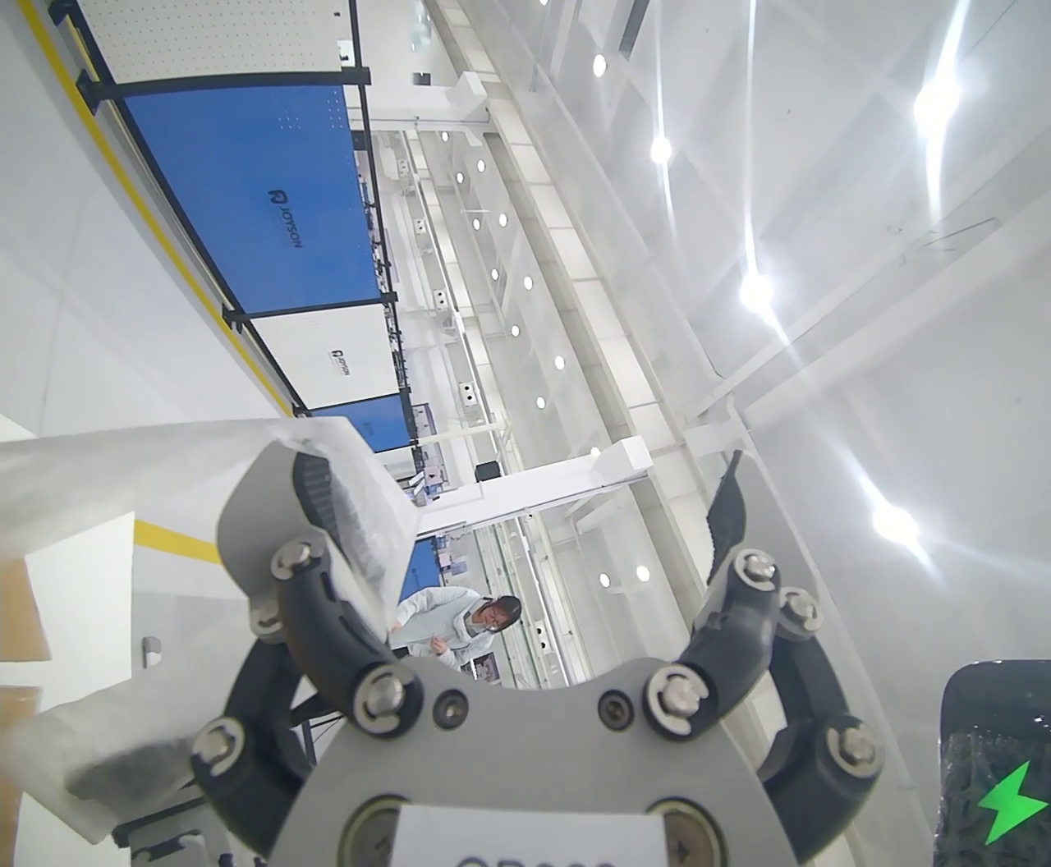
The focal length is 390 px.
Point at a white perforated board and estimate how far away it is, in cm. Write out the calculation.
Pixel: (333, 356)
Endpoints: (278, 365), (390, 345)
Span in the image = sqrt((390 - 278)**2 + (365 - 345)**2) = 114 px
Physical span ~ 88.1 cm
Distance = focal length * physical span / span in the image = 390 * 88.1 / 114 = 301.4 cm
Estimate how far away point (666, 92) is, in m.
4.89
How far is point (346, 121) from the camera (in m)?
1.78
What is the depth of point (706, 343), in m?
5.22
